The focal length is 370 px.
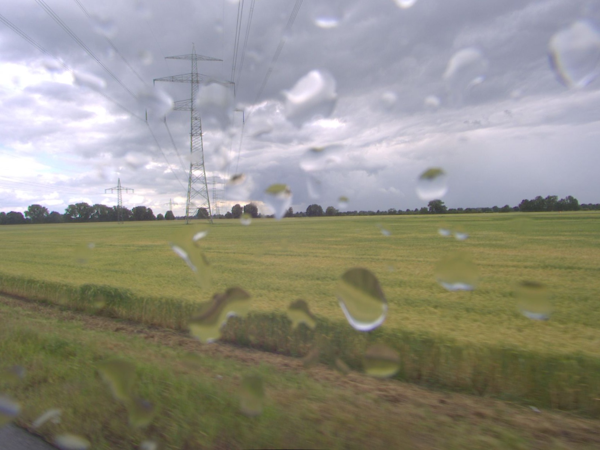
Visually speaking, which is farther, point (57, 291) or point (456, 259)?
point (456, 259)

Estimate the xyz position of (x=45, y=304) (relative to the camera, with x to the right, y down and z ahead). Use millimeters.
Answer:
(-7298, 2202, 10187)

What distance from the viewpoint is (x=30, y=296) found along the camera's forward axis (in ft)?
37.3

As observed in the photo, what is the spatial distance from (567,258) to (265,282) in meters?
15.2

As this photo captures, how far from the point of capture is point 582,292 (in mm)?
9862

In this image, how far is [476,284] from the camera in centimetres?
1134

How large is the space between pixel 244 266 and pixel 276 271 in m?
2.17

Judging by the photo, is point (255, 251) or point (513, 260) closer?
point (513, 260)

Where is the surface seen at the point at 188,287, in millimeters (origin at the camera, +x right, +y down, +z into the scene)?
(-3150, 1683, 10211)

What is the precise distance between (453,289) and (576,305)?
9.05 ft

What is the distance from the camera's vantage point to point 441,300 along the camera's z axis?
900cm

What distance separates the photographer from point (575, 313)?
752 cm

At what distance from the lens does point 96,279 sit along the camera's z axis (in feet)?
37.9

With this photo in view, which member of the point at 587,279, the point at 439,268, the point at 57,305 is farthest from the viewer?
the point at 439,268

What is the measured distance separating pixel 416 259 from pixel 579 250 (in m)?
11.5

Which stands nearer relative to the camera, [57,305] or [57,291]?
[57,305]

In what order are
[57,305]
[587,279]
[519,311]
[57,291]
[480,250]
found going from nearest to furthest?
[519,311] < [57,305] < [57,291] < [587,279] < [480,250]

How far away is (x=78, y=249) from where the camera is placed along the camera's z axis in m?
26.9

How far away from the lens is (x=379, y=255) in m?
20.5

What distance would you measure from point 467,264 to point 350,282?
7700 millimetres

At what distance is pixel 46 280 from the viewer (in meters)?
10.9

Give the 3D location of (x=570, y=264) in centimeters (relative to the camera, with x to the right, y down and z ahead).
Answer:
(1149, 164, 1621)

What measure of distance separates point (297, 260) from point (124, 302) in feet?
34.3
